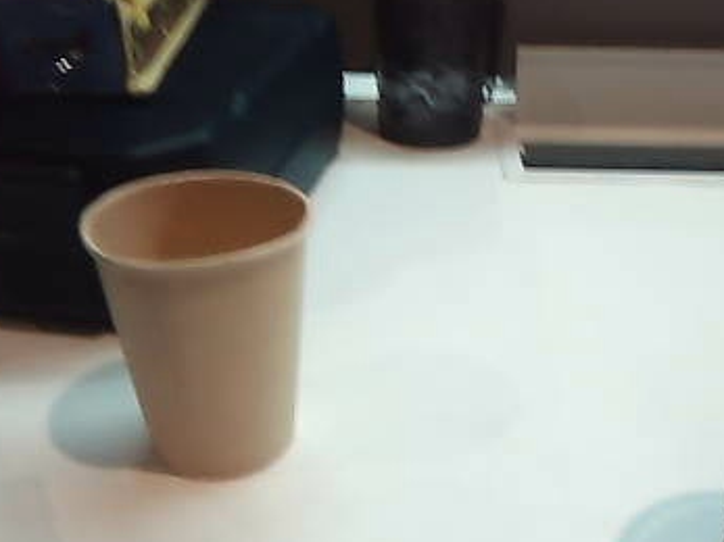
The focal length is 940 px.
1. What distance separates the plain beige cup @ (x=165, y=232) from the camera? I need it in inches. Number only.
13.8
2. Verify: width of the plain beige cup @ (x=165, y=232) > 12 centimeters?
No.
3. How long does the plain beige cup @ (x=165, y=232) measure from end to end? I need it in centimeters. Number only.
11.1
